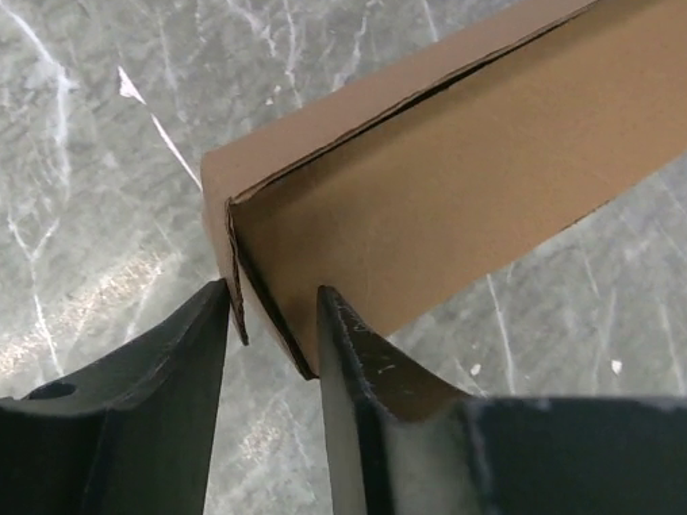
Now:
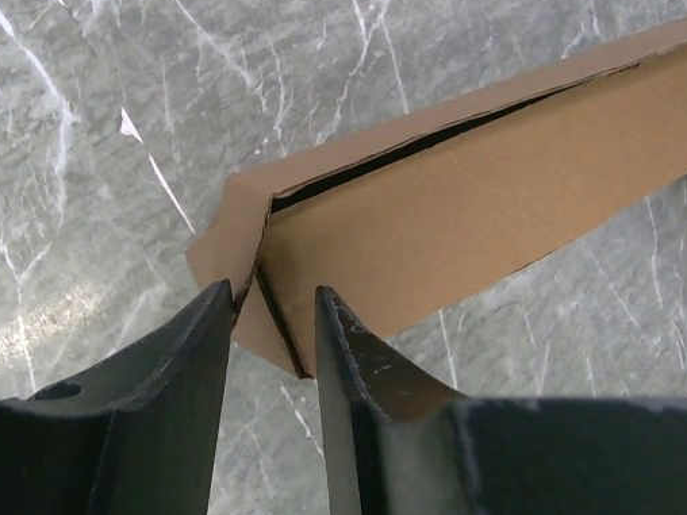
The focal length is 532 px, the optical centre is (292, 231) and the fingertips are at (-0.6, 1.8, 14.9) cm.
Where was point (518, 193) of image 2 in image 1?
[562, 134]
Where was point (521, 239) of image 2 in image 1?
[569, 189]
